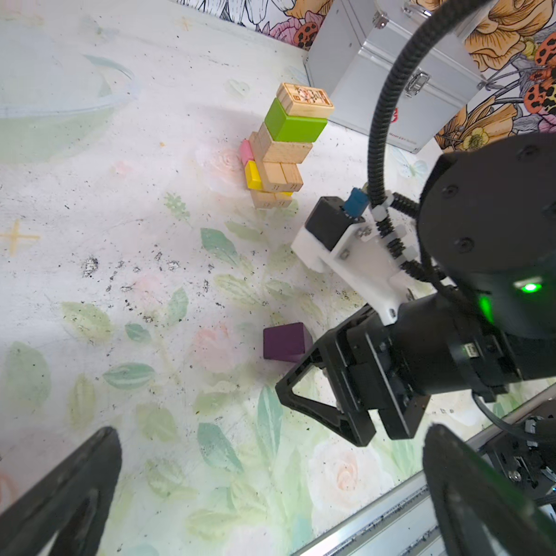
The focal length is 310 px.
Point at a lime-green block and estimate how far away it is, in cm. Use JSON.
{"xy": [290, 128], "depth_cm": 33.6}
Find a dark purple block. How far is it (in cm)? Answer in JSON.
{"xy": [287, 340], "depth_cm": 30.2}
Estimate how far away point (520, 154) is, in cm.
11.5
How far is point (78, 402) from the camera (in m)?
0.226
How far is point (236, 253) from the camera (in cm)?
34.6
